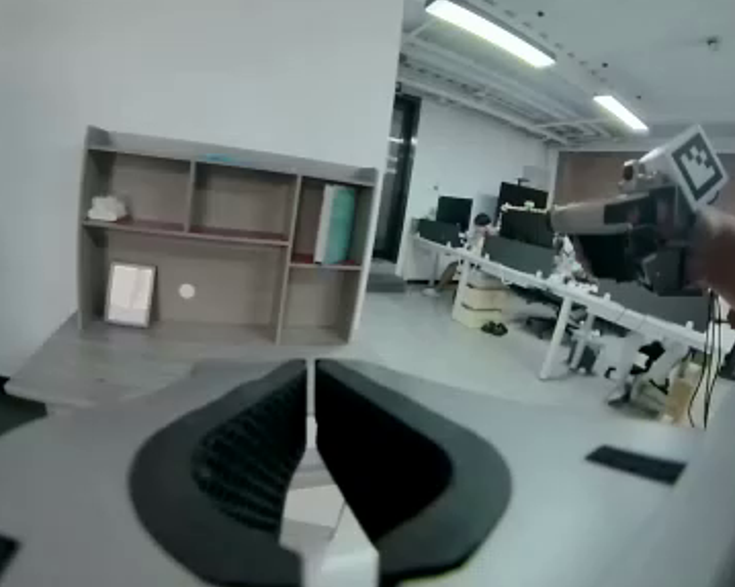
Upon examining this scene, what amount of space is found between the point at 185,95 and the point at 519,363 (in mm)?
3175

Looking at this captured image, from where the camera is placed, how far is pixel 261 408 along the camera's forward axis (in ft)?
0.285

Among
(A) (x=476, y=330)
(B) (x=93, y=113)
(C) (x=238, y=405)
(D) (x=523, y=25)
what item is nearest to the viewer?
(C) (x=238, y=405)

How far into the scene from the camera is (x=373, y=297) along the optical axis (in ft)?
12.897

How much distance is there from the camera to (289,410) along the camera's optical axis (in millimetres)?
105

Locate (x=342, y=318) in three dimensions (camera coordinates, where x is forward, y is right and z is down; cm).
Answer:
(116.0, -8.9, 9.2)

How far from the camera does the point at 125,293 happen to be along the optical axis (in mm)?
811

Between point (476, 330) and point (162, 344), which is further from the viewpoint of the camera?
point (476, 330)

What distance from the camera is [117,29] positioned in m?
0.512

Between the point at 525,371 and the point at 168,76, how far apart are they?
3.177 meters

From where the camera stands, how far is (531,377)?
263.8 centimetres

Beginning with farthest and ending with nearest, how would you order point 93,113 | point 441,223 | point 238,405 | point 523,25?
1. point 441,223
2. point 523,25
3. point 93,113
4. point 238,405

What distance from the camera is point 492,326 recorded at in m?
3.464

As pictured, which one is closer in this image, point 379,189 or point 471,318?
point 379,189

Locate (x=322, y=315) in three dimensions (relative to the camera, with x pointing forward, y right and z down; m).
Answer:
(1.189, -0.169, 0.089)

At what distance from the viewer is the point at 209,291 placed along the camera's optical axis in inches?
38.15

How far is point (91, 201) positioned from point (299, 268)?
71.6 cm

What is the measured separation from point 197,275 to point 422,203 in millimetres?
3819

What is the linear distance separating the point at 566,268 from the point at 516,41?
6.093 ft

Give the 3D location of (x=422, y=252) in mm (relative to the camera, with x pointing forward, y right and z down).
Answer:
(4482, 806, -574)

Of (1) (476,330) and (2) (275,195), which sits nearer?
(2) (275,195)

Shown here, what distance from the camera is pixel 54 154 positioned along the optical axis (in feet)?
1.890

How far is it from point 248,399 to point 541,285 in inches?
113.89
